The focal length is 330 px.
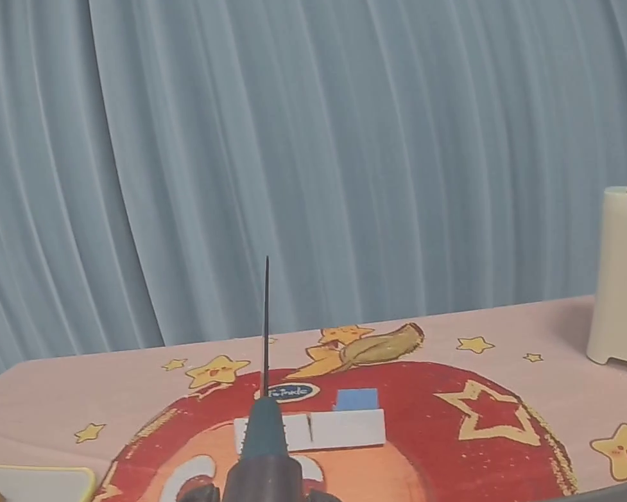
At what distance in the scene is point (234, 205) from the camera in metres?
0.98

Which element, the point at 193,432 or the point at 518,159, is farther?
the point at 518,159

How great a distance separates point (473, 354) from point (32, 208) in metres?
1.40

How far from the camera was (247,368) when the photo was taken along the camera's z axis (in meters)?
0.37

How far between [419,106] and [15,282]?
1.57 m

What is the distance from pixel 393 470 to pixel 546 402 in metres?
0.15

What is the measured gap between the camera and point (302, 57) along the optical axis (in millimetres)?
854

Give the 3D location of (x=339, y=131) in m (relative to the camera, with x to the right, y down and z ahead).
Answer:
(0.071, -0.316, 0.883)

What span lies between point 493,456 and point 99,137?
1.18 meters

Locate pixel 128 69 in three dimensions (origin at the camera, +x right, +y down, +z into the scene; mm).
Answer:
(-531, -576, 880)

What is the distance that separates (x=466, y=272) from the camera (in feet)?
3.04

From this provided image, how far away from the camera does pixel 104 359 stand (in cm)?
46.4

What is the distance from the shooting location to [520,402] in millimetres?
237

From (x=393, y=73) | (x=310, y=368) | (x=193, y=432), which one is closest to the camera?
(x=193, y=432)

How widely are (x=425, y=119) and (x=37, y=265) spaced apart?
4.671 ft

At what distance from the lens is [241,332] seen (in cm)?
100.9

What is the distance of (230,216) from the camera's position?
0.98 meters

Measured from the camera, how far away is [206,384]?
13.58 inches

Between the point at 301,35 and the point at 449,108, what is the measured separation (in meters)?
0.42

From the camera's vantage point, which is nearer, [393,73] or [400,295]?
[393,73]

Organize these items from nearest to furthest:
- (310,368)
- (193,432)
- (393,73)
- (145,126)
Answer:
(193,432) → (310,368) → (393,73) → (145,126)

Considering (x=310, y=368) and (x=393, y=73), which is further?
(x=393, y=73)

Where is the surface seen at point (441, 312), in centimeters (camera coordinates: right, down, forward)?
(37.8, 16.8, 94.6)
